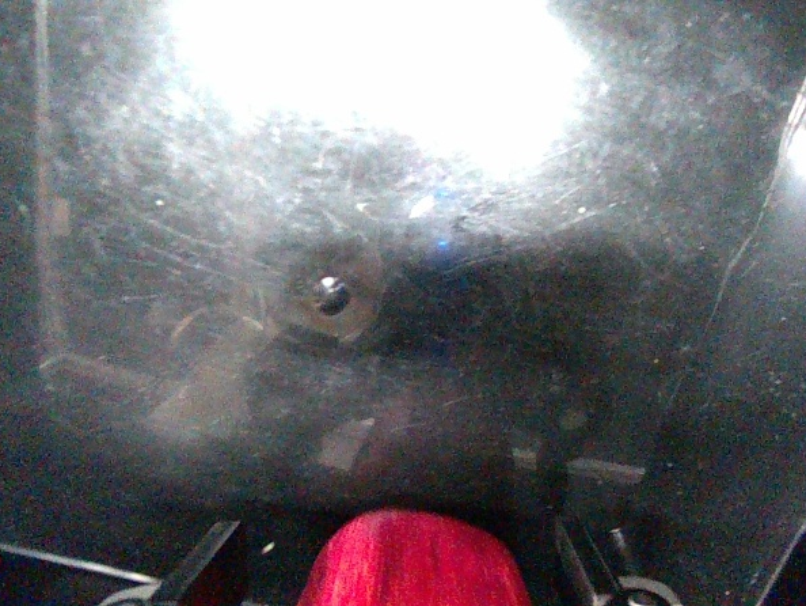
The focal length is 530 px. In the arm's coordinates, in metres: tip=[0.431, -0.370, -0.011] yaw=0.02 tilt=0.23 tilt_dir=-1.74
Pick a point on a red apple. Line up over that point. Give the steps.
Red apple: pixel (406, 591)
Spot straight below the gripper: (404, 531)
Offset right in the image ≈ 0.005 m
Offset up in the image ≈ 0.015 m (as if seen from straight overhead; perspective puts the point's pixel below the landing spot)
Image right, in the arm's axes = (cos(yaw), sin(yaw)) = (cos(0.02), sin(0.02)) = (1.000, 0.020)
Image up, in the arm's axes = (-sin(yaw), cos(yaw)) = (-0.020, 1.000)
Move = offset right × image right + offset up × image up = 0.005 × (1.000, 0.020) + 0.015 × (-0.020, 1.000) = (0.005, 0.015) m
New position = tip + move = (0.431, -0.370) + (0.005, 0.015) = (0.436, -0.355) m
Distance to move = √(0.005² + 0.015²) = 0.016 m
Lined up before the move (within 0.02 m)? 0.016 < 0.02, so yes
